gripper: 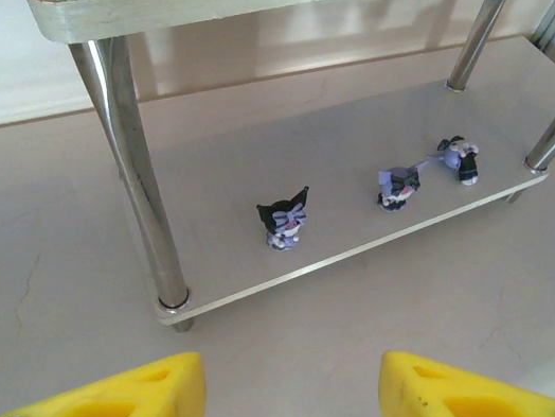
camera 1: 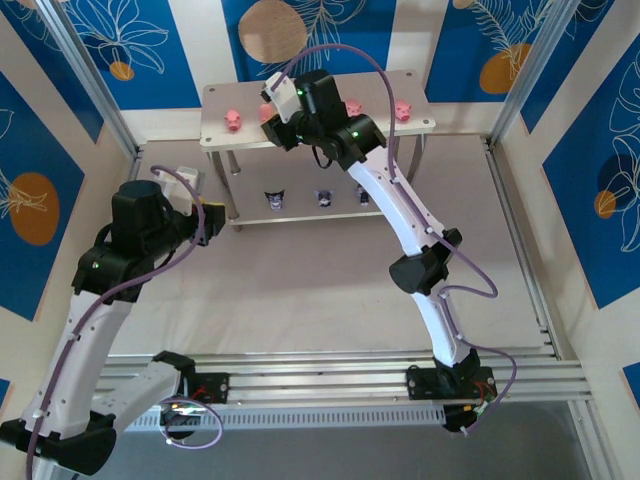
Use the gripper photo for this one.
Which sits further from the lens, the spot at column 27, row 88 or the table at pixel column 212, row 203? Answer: the spot at column 27, row 88
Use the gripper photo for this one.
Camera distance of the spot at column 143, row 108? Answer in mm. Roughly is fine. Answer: 607 millimeters
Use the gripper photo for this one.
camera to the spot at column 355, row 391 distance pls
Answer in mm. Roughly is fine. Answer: 404 millimeters
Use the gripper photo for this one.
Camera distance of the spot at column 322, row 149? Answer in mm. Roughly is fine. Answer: 503 millimeters
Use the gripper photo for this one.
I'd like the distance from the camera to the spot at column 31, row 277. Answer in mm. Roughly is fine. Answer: 448 millimeters
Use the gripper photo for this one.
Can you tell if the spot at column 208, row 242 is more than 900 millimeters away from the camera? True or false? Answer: false
